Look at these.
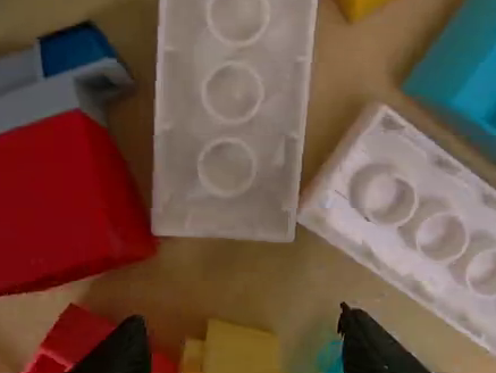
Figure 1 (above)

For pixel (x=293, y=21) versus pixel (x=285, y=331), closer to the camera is pixel (x=293, y=21).
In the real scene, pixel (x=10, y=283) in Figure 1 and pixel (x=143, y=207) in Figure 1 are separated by 3.6 centimetres, point to point.
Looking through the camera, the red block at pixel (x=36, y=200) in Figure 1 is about 8.2 centimetres away.
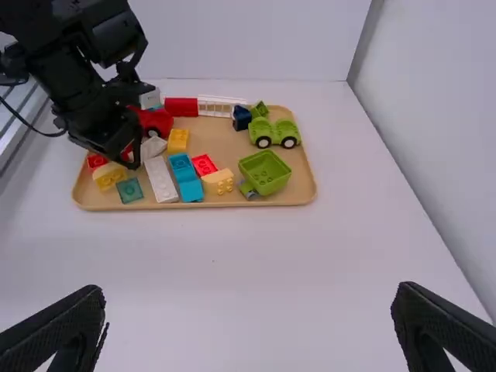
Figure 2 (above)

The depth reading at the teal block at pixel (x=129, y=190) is 46.3 centimetres.
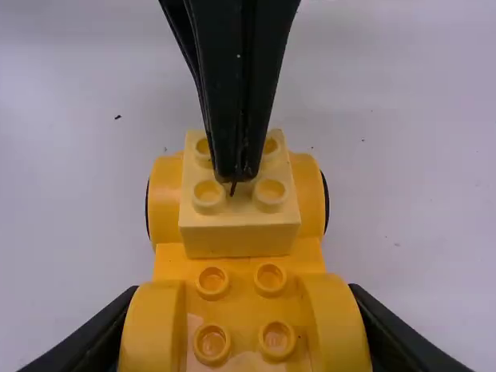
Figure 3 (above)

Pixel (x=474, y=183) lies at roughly 14.6 centimetres from the camera.
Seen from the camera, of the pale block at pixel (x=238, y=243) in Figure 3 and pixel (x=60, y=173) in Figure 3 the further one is pixel (x=60, y=173) in Figure 3.
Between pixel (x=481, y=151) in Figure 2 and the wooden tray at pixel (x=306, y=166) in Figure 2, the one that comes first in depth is pixel (x=481, y=151) in Figure 2.
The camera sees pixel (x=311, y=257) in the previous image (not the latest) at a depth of 42.4 centimetres.
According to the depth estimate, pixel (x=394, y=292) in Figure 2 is 39.9 centimetres from the camera.
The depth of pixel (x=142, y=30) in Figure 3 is 23.3 centimetres.
